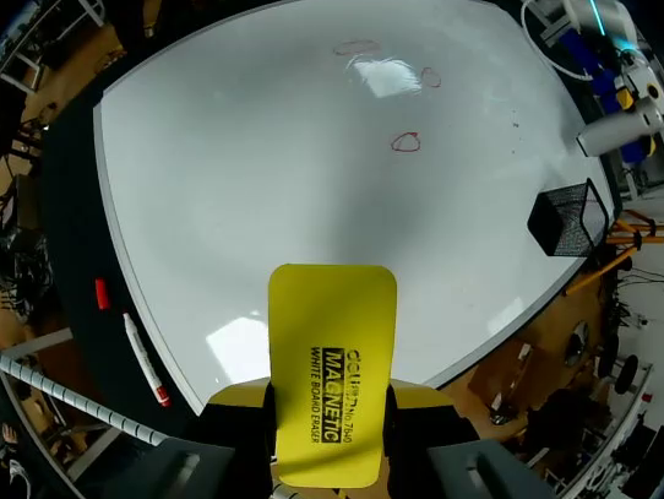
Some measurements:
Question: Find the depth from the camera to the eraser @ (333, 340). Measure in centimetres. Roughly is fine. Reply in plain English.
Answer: Its depth is about 9 centimeters.

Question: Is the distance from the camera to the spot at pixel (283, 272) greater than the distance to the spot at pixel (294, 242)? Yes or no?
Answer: No.

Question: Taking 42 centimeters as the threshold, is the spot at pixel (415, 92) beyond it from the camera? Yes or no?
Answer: No.

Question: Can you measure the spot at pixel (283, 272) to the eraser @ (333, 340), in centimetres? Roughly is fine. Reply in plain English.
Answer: I get 3 centimeters.

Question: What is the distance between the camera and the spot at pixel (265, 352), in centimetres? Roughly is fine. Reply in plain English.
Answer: Looks like 24 centimeters.

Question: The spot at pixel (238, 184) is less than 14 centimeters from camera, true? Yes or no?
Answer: No.

